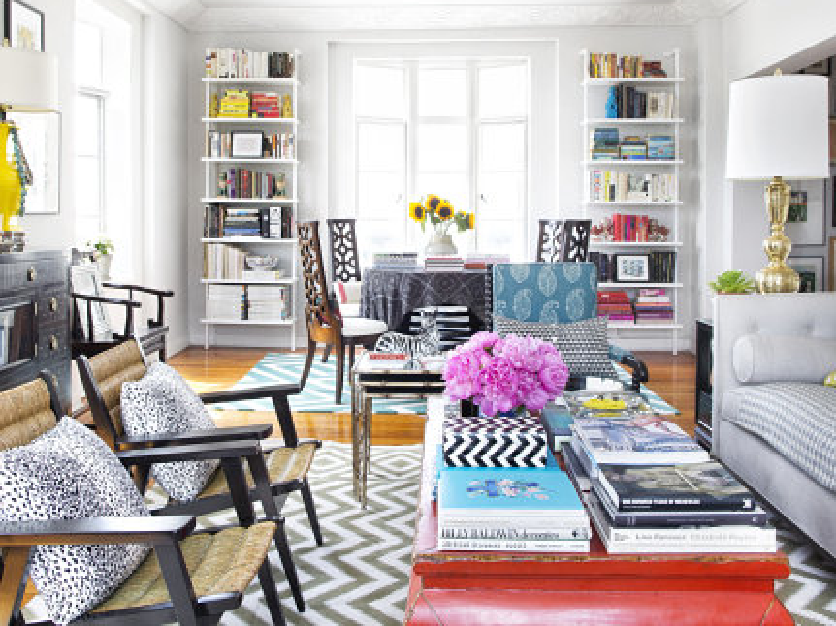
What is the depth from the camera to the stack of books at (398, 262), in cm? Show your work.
Edges: (372, 261), (418, 261)
Real span parallel to the image plane: about 32.5 cm
Span in pixels = 418 - 372 = 46 px
Focal length: about 810 px
Depth = focal length * real span / span in pixels = 810 * 32.5 / 46 = 572.3 cm
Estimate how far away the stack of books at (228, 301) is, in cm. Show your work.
Edges: (205, 301), (245, 301)
Real span parallel to the image plane: about 35.0 cm
Span in pixels = 245 - 205 = 40 px
Depth = focal length * real span / span in pixels = 810 * 35.0 / 40 = 708.8 cm
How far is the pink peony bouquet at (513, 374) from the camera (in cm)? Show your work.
Edges: (443, 374), (569, 374)
Real span parallel to the image plane: about 36.7 cm
Span in pixels = 569 - 443 = 126 px
Depth = focal length * real span / span in pixels = 810 * 36.7 / 126 = 235.9 cm
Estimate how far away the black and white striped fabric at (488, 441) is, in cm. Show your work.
Edges: (441, 441), (548, 441)
Real span parallel to the image plane: about 26.1 cm
Span in pixels = 548 - 441 = 107 px
Depth = focal length * real span / span in pixels = 810 * 26.1 / 107 = 197.6 cm
